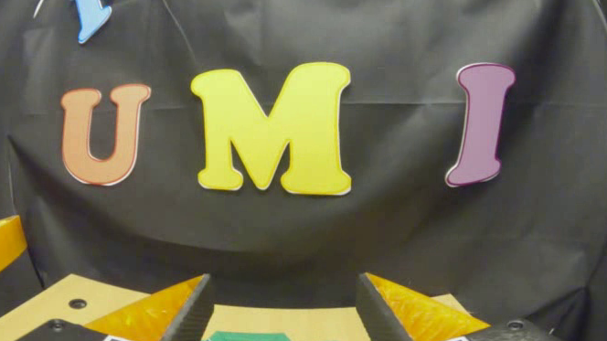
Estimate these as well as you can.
> I'd like the distance from the camera to the surface at (244,255).
0.659 m or so.
> What's the depth to the surface at (42,104)?
It's 0.610 m away.
> So how far away from us is the surface at (311,33) in this picture?
It's roughly 0.575 m from the lens.
> Work out how far the surface at (137,128) is from the camera's viewpoint.
It's 0.632 m away.
> The surface at (91,115) is how far from the camera?
Roughly 0.626 m from the viewpoint.
